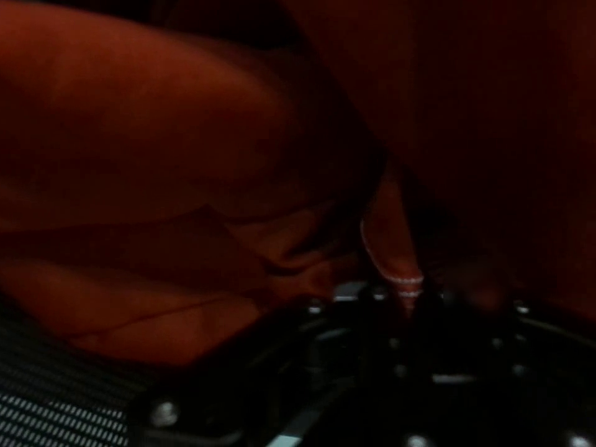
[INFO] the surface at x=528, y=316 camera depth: 11.5 cm.
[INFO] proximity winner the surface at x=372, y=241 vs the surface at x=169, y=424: The surface at x=169, y=424.
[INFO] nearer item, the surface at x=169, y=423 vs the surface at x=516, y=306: The surface at x=169, y=423.
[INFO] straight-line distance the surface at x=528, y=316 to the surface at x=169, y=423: 8.9 cm.
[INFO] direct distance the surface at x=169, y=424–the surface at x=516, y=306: 9.0 cm.
